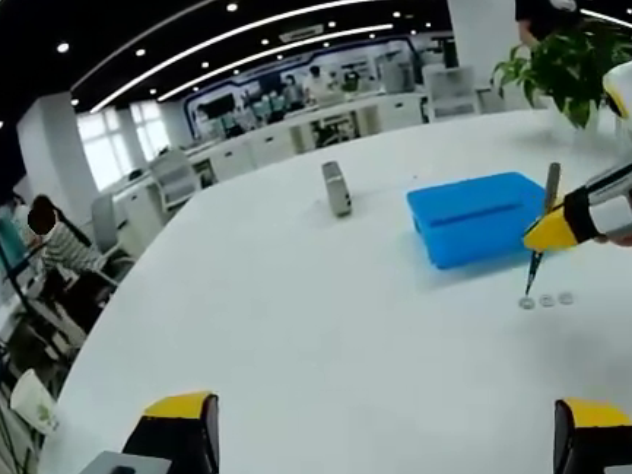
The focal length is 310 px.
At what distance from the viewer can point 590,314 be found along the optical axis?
0.594 feet

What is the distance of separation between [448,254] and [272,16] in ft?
16.674

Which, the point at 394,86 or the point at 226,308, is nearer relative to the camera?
the point at 226,308

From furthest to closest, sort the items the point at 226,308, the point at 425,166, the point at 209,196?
the point at 209,196 → the point at 425,166 → the point at 226,308

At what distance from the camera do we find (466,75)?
251.8cm

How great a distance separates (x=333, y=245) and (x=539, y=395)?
325 mm

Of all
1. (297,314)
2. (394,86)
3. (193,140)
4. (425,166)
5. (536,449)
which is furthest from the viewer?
(193,140)

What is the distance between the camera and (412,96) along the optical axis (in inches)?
100.33

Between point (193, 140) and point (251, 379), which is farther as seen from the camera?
point (193, 140)

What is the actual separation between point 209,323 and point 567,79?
0.810 metres

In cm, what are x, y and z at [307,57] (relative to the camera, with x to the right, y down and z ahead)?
(-33.2, -329.4, 502.0)

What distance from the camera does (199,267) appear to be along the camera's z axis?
516 mm

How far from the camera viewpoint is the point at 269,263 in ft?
1.468

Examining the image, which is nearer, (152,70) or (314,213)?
(314,213)

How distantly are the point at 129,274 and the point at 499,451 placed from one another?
0.738m

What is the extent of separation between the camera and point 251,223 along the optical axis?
24.20 inches

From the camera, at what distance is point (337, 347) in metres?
0.265

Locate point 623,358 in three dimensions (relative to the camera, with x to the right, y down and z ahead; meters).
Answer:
(0.229, 0.094, 0.131)

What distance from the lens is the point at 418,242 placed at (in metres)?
0.372

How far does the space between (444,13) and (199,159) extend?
501.8 centimetres

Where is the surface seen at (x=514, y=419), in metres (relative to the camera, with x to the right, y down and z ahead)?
(0.125, 0.123, 0.146)

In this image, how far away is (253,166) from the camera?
2.713m

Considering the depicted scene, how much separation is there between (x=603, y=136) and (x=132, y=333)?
1.184 meters
